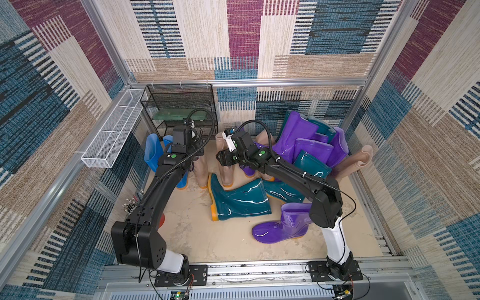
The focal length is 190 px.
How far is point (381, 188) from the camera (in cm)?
92.3
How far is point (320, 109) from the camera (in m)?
1.126
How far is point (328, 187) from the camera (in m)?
0.513
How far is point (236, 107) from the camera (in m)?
1.106
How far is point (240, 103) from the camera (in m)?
1.080
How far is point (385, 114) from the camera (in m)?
0.874
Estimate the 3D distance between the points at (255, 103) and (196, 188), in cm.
57.6
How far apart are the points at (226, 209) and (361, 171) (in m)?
0.789
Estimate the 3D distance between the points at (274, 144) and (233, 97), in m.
0.373
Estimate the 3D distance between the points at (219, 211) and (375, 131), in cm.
85.6
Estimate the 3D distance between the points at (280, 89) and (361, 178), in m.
0.676
